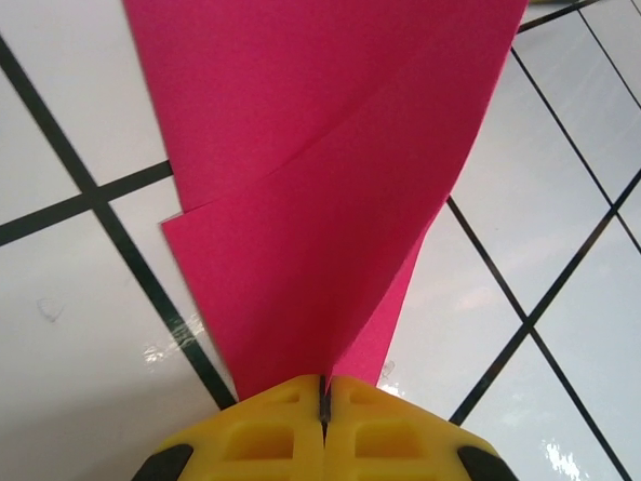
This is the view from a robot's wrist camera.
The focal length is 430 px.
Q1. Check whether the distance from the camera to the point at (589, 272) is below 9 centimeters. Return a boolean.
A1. False

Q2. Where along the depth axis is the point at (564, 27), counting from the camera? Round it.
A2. I'd say 25 centimeters.

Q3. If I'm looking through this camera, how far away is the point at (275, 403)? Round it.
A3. It's about 8 centimeters away.

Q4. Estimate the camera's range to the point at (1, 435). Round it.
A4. About 7 centimeters.

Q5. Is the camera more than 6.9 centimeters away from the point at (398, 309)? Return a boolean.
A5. True

